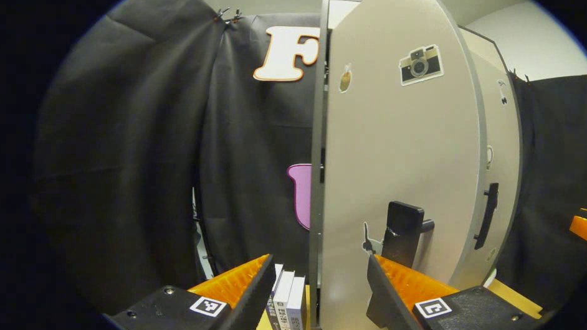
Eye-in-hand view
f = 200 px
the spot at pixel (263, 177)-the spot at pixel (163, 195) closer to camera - the spot at pixel (163, 195)
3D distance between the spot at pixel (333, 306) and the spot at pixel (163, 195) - 19.7 inches
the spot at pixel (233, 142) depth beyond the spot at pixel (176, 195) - 6.6 inches
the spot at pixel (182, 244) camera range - 19.9 inches
